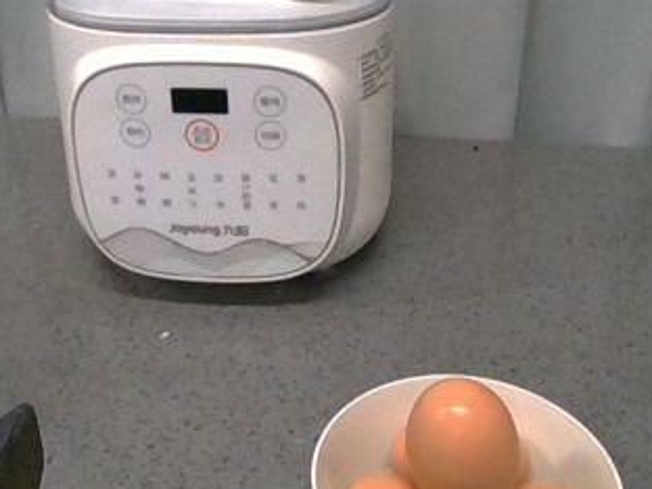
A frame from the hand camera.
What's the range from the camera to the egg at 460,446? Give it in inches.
Roughly 11.9 inches.
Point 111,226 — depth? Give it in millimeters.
Roughly 472 millimeters.
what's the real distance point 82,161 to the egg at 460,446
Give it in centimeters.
Roughly 26.3 centimeters.
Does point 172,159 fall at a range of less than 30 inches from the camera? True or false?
True.
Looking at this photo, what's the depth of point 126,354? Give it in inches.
Roughly 18.2 inches.
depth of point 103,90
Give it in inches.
Roughly 16.8 inches.
